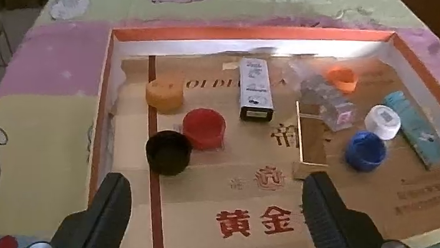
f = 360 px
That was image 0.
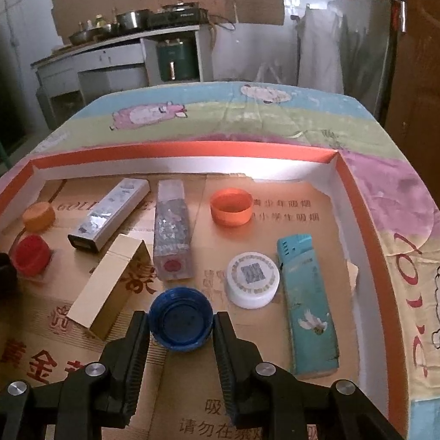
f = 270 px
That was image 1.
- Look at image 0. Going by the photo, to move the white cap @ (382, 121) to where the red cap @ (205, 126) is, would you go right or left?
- Left.
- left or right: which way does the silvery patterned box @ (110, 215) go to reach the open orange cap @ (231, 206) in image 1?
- Right.
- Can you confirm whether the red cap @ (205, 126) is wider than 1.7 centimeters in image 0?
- Yes.
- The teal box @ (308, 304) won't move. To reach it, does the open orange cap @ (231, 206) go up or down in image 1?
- Down.
